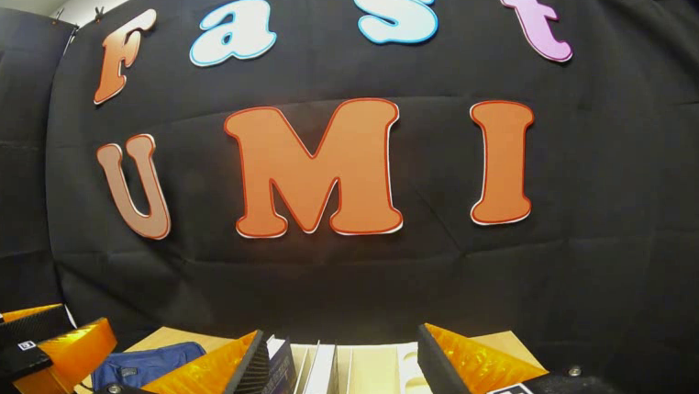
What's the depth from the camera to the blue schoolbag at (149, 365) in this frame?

Approximately 42.2 centimetres

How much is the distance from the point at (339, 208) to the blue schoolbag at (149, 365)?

Approximately 59.4 centimetres

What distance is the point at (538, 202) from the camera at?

Approximately 59.7 centimetres

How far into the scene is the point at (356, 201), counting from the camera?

Approximately 59.9 centimetres

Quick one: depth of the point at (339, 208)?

Approximately 60.3 centimetres

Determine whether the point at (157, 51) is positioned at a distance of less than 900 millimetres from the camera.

Yes

